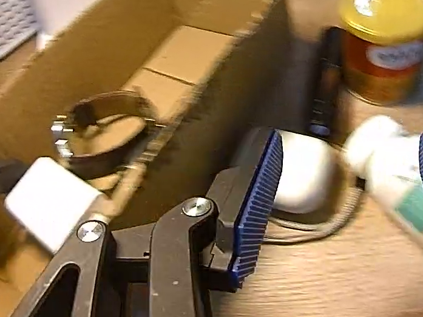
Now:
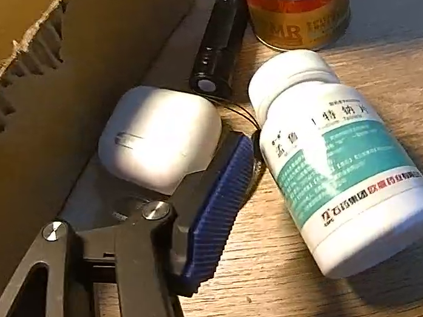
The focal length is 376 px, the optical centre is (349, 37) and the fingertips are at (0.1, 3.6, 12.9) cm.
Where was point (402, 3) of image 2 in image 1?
out of view
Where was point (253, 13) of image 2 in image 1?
[352, 73]
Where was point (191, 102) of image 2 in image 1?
[313, 144]
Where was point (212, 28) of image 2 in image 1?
[316, 82]
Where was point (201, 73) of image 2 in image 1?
[314, 120]
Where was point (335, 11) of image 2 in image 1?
[417, 76]
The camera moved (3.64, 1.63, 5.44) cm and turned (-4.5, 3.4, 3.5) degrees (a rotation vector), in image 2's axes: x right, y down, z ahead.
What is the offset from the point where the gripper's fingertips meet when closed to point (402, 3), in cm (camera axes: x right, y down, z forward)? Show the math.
Match in image 1: out of view, so can't triangulate
Estimated depth ~ 21.1 cm
Right of the camera = (x - centre x) * depth / focal length = (402 - 349) * 21.1 / 376 = 3.0 cm
Down from the camera = (y - centre y) * depth / focal length = (3 - 37) * 21.1 / 376 = -1.9 cm
From the fingertips = (right, down, depth) - fingertips = (3.0, -1.9, 21.1) - (0.1, 3.6, 12.9) = (2.9, -5.5, 8.2) cm
Would closing now pinch that exact spot? no
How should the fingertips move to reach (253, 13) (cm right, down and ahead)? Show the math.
Match in image 1: (352, 73)
Lens distortion: small
With the camera's turn undone = (352, 73) rotated by (4.5, -3.4, -3.5) degrees = (331, 44)
Shift in x = 331 - 253 = 78 px
Pixels from centre = 331 - 349 = -18 px
Depth = (focal length * move right - pixels from centre * move ahead) / shift = (376 * 3.64 - (-18) * 5.44) / 78 = (1368.64 - (-97.92)) / 78 = 1466.56 / 78 = 18.8 cm
Right of the camera = (x - centre x) * depth / focal length = (253 - 349) * 18.8 / 376 = -4.8 cm
Down from the camera = (y - centre y) * depth / focal length = (13 - 37) * 18.8 / 376 = -1.2 cm
From the fingertips = (right, down, depth) - fingertips = (-4.8, -1.2, 18.8) - (0.1, 3.6, 12.9) = (-4.9, -4.8, 5.9) cm
Would closing now pinch that exact spot? no
